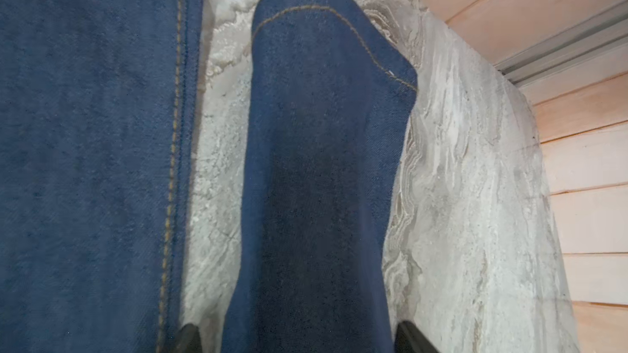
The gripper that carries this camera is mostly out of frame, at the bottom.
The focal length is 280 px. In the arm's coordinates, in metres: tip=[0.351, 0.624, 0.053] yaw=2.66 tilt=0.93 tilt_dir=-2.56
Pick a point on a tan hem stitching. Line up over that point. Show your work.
Tan hem stitching: at (304, 7)
Going straight down, the gripper lands at: (255, 324)
Offset right in the picture: about -0.006 m, ignoring height (the point only appears right of the landing spot because of the viewpoint)
Offset up in the picture: about 0.112 m
Picture right, in the arm's axes = (cos(yaw), sin(yaw)) = (cos(2.66), sin(2.66)) = (-0.886, 0.463)
Picture up, in the arm's axes = (-sin(yaw), cos(yaw)) = (-0.463, -0.886)
Move = offset right * picture right + offset up * picture up = -0.006 * (-0.886, 0.463) + 0.112 * (-0.463, -0.886) = (-0.047, -0.102) m
Target = tip + move = (0.351, 0.624) + (-0.047, -0.102) = (0.304, 0.522) m
Length of the move = sqrt((-0.047)^2 + (-0.102)^2) = 0.112 m
Lined up before moving (within 0.02 m)? 0.112 >= 0.02, so no
